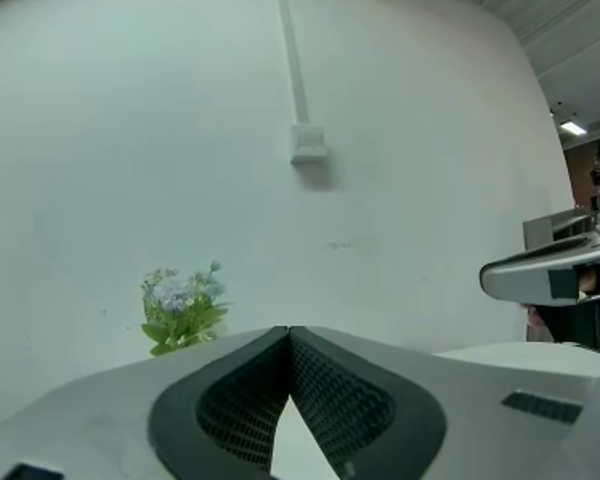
Operator: Along the viewing direction, how far away is the surface at <251, 305>? I need it in cm.
Robot: 53.2
Operator: Estimate the distance between the camera and the flowers. I need it in cm.
Robot: 33.2
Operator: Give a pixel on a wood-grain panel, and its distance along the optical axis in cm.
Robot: Wood-grain panel not visible.
